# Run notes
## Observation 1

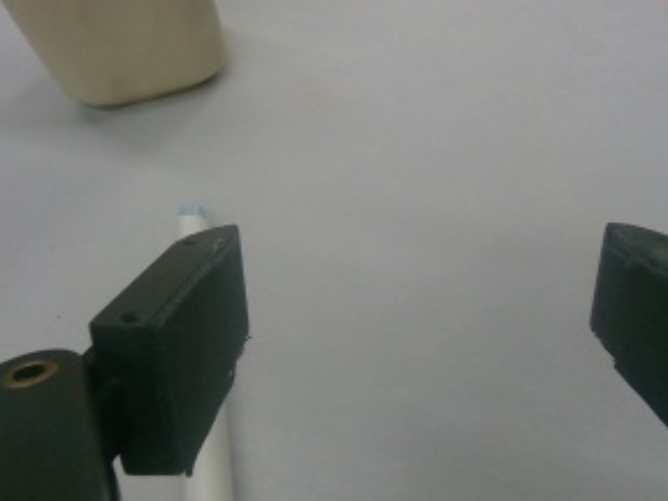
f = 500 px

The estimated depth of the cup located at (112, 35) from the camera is 23.1 cm.
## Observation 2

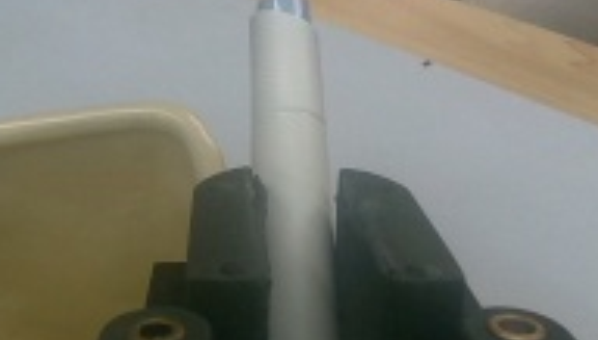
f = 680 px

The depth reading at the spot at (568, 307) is 26.0 cm.
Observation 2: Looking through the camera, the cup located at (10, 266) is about 18.5 cm away.
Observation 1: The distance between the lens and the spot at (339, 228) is 19.7 cm.
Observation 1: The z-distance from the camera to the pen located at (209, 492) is 13.9 cm.
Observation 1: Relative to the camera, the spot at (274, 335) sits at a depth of 17.3 cm.
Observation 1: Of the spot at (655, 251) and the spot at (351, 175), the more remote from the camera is the spot at (351, 175).
